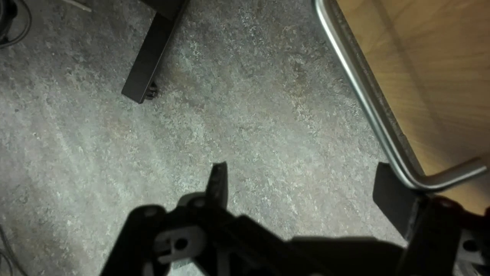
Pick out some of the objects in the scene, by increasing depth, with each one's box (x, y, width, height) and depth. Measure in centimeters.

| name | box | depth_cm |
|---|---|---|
| black metal table leg | [121, 0, 67, 104] | 86.5 |
| black cable | [0, 0, 32, 49] | 96.7 |
| black cable | [0, 224, 29, 52] | 113.4 |

